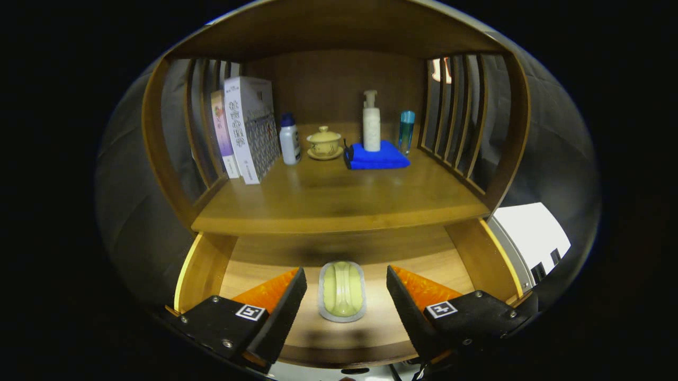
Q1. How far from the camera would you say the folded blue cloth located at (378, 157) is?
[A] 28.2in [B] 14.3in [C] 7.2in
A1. [B]

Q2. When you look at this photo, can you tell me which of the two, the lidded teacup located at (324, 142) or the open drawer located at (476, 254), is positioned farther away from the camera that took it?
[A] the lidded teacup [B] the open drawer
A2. [A]

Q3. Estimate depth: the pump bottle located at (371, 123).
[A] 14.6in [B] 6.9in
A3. [A]

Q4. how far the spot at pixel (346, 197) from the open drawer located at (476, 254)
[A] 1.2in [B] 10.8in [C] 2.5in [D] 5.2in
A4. [B]

